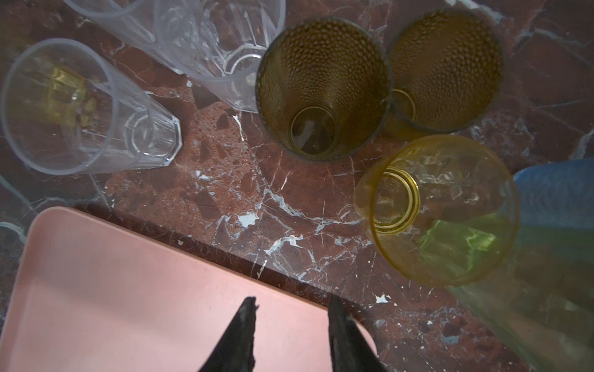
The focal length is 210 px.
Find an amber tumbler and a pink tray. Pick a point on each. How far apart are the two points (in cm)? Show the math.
Amber tumbler: at (322, 81), depth ≈ 17.5 cm
Pink tray: at (118, 303), depth ≈ 23.0 cm
Offset in the image plane ≈ 29.4 cm
Depth offset = 23.0 - 17.5 = 5.5 cm
Total distance = sqrt(offset in the image plane^2 + depth offset^2) = sqrt(29.4^2 + 5.5^2) = 29.9 cm
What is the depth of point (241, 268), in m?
0.224
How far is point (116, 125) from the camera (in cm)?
14.1
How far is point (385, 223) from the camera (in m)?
0.213
